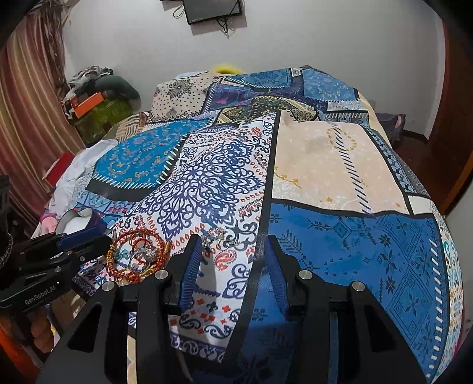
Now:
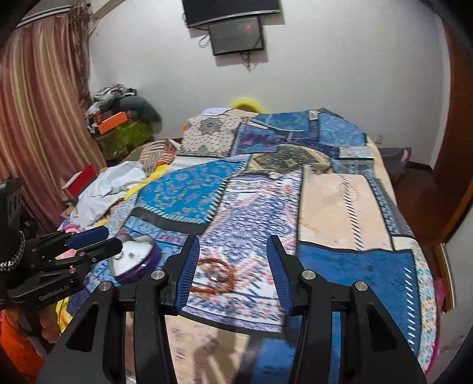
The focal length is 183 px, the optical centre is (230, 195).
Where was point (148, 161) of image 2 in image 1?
[124, 137]
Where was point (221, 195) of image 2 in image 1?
[177, 152]
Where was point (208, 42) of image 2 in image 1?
[182, 12]
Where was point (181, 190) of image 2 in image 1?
[137, 154]
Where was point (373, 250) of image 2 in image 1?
[385, 214]
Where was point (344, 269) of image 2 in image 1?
[347, 242]
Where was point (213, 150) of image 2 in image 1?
[182, 112]
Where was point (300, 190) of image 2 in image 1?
[273, 133]
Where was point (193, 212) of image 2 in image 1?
[145, 176]
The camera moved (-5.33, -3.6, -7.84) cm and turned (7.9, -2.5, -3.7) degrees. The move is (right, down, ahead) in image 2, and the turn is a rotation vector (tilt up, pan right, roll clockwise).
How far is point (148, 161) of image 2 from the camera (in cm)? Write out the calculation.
Match in image 1: (124, 137)
Lens distortion: too large to triangulate
Depth by eye ≈ 104.0 cm
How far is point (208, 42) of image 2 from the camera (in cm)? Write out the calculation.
Match in image 1: (182, 12)
Lens distortion: too large to triangulate
Depth by eye ≈ 108.3 cm
